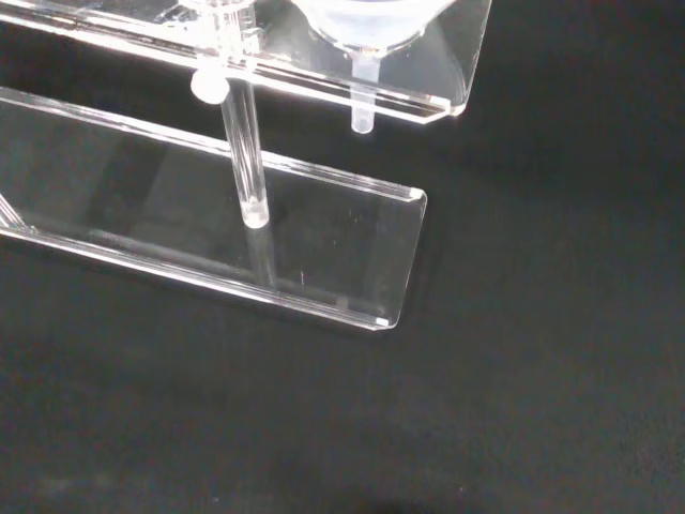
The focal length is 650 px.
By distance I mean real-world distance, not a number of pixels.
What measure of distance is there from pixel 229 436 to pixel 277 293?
0.083m

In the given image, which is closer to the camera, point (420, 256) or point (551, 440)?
point (551, 440)

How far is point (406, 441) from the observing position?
34.5cm

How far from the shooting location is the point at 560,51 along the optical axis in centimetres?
47.3

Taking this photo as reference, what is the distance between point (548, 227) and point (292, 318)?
0.169 m

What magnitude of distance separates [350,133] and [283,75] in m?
0.211

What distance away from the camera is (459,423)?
35.1 centimetres

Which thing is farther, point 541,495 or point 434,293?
point 434,293

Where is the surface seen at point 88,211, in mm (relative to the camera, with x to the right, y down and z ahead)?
(-154, -28, 394)

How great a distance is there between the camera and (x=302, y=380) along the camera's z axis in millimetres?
357

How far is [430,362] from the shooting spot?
1.198ft

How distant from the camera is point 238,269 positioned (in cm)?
38.3

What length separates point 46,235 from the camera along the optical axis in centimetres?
38.7

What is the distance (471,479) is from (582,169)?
0.213m

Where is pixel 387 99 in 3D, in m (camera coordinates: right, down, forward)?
(0.014, -0.053, 0.220)

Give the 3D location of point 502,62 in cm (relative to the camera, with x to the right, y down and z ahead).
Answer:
(11.1, -13.8, 46.6)

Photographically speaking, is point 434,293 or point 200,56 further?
point 434,293

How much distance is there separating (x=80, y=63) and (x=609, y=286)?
1.214 feet

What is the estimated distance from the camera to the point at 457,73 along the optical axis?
22.2 cm

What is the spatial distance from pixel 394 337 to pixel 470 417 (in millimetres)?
59

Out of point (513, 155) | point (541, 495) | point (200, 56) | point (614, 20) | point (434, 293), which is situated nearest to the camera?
point (200, 56)

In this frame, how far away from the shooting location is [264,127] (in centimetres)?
43.0

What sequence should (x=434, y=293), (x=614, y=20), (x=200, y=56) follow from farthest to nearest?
(x=614, y=20)
(x=434, y=293)
(x=200, y=56)
